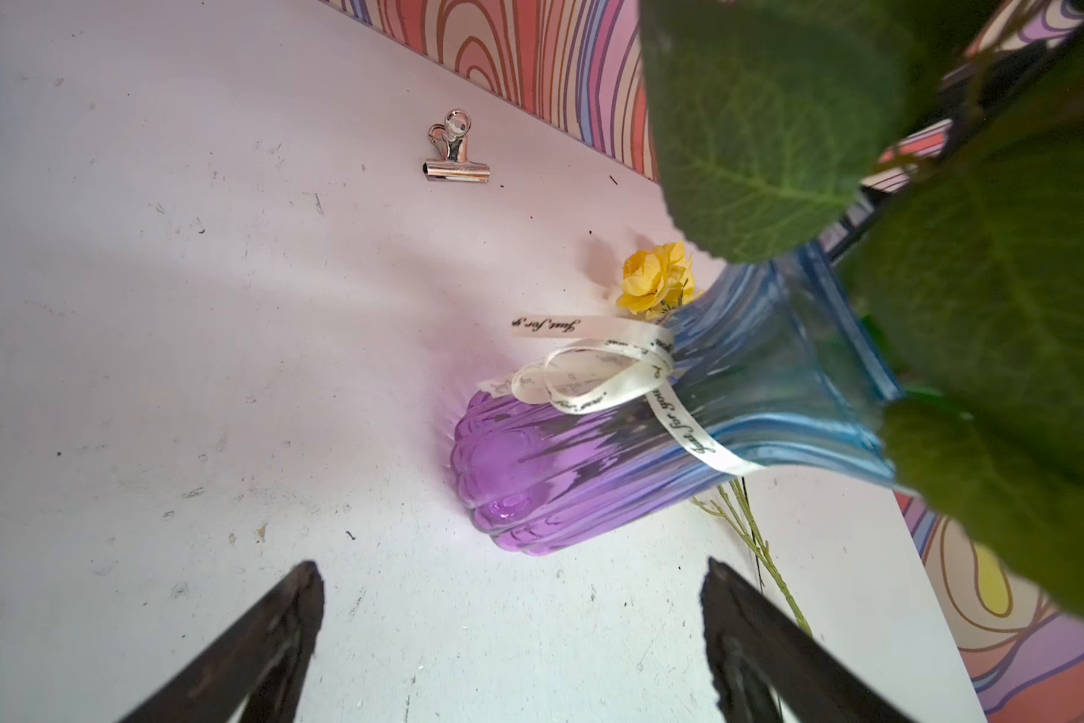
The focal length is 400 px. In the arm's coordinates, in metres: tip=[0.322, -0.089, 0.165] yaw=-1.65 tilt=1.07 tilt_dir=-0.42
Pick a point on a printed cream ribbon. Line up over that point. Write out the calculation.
Printed cream ribbon: pixel (616, 367)
Spot straight below the gripper: (350, 589)
Gap right in the picture ≈ 0.053 m
Gap up in the picture ≈ 0.070 m
Picture right, in the arm's axes = (cos(yaw), sin(yaw)) = (cos(-1.65), sin(-1.65)) = (-0.079, -0.997)
Picture up, in the arm's axes = (-sin(yaw), cos(yaw)) = (0.997, -0.079)
Move = gap right × picture right + gap up × picture up = 0.053 × (-0.079, -0.997) + 0.070 × (0.997, -0.079) = (0.066, -0.058) m
Goal = tip + move = (0.322, -0.089) + (0.066, -0.058) = (0.388, -0.147) m
Distance to move = √(0.066² + (-0.058)²) = 0.088 m
Lined up before the move (within 0.02 m)? 0.088 ≥ 0.02, so no
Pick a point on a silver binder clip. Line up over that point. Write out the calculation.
Silver binder clip: pixel (451, 167)
Spot straight below the gripper: (350, 589)
Gap right in the picture ≈ 0.027 m
Gap up in the picture ≈ 0.310 m
Picture right, in the arm's axes = (cos(yaw), sin(yaw)) = (cos(-1.65), sin(-1.65)) = (-0.079, -0.997)
Picture up, in the arm's axes = (-sin(yaw), cos(yaw)) = (0.997, -0.079)
Move = gap right × picture right + gap up × picture up = 0.027 × (-0.079, -0.997) + 0.310 × (0.997, -0.079) = (0.307, -0.051) m
Goal = tip + move = (0.322, -0.089) + (0.307, -0.051) = (0.629, -0.140) m
Distance to move = √(0.307² + (-0.051)²) = 0.311 m
Lined up before the move (within 0.02 m)? 0.311 ≥ 0.02, so no
